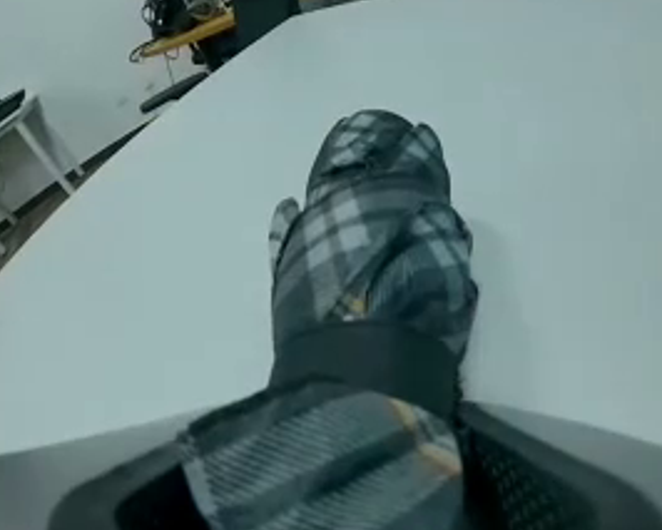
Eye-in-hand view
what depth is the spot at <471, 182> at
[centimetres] 19.1 cm
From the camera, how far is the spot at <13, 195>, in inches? 87.6 in
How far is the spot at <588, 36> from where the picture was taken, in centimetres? 25.6 cm
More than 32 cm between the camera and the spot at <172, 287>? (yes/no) No
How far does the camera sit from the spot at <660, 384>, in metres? 0.099 m
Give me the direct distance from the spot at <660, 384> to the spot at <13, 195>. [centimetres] 320.5 cm
